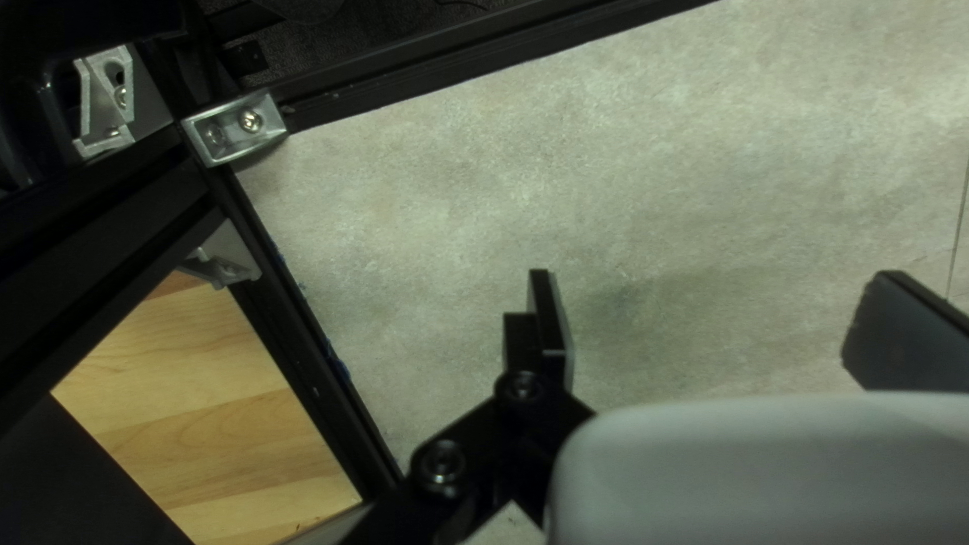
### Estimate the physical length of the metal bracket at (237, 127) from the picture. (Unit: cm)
Looks like 3.4 centimeters.

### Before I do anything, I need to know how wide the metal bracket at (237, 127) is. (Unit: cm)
I'd put it at 2.1 centimeters.

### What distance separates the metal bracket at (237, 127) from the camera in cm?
It's about 21.4 centimeters away.

